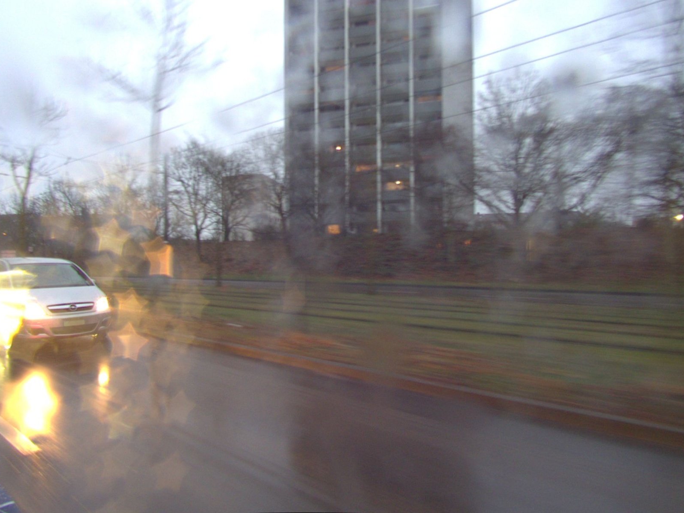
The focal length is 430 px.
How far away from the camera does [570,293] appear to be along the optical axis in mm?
20386

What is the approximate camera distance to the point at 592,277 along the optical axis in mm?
22172

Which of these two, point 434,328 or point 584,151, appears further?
point 584,151

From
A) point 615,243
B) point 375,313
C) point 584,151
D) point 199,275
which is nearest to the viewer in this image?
point 375,313

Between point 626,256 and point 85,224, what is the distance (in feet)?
200

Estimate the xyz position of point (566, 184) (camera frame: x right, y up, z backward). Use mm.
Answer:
(12964, 4098, -25874)

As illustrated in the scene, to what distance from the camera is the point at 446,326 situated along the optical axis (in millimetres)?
8725

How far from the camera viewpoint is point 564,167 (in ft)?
101

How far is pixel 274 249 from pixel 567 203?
2399 cm

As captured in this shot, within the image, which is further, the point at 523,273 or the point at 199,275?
the point at 199,275

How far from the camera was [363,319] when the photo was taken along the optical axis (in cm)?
1004

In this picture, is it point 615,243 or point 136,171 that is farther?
point 136,171

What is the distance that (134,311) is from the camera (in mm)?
11755

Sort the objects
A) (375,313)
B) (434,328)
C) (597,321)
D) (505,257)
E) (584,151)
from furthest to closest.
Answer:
1. (584,151)
2. (505,257)
3. (375,313)
4. (597,321)
5. (434,328)

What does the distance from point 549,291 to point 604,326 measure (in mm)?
12733

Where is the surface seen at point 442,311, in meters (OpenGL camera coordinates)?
(2.71, -1.46, -11.90)

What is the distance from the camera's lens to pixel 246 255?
135 ft

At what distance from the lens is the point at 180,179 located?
43040 mm

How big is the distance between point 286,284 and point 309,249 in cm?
700

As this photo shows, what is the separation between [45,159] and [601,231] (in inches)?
1107

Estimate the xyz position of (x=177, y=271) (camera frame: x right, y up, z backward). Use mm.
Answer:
(-17075, -1545, -43085)

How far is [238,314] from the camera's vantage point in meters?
11.2

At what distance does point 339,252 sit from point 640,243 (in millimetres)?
19350
